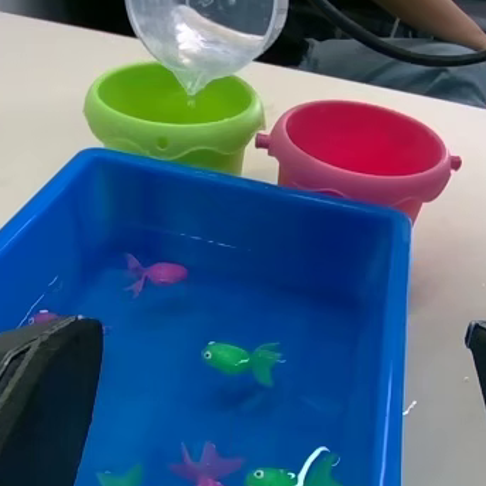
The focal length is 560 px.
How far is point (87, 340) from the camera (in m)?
0.087
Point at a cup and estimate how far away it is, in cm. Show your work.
Location: (210, 140)
Edges: (87, 98), (260, 130)
Size in the image = sqrt((260 - 87)**2 + (130 - 98)**2) = 176 px
Real size ~ 10.8 cm
Depth = focal length * real size / size in the image = 560 * 10.8 / 176 = 34.4 cm
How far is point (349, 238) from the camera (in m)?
0.322
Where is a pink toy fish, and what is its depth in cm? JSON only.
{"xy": [163, 274], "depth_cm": 34.6}
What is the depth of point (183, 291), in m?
0.340
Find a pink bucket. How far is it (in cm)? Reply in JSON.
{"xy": [354, 150], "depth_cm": 40.2}
